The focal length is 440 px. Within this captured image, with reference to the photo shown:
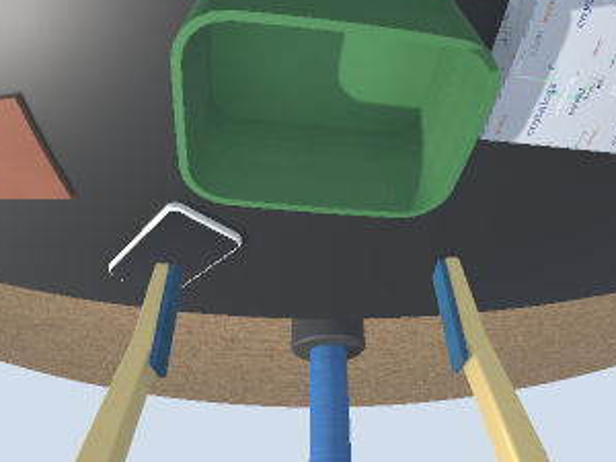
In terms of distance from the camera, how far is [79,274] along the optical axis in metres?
0.436

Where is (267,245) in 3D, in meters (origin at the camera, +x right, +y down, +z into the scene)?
(-0.034, 0.013, 0.378)

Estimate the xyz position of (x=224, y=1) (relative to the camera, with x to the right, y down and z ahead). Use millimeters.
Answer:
(-32, -86, 146)

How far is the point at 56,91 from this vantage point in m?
0.247

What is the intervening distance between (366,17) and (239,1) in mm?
50

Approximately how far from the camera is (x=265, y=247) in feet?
1.248

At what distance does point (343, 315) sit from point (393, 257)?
0.398 ft

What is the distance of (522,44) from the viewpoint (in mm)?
194

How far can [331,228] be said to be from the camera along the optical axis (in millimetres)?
359

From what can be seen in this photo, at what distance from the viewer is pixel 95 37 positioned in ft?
0.714

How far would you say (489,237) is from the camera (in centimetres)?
37.6

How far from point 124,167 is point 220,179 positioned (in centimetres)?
11.9

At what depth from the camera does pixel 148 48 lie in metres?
0.225
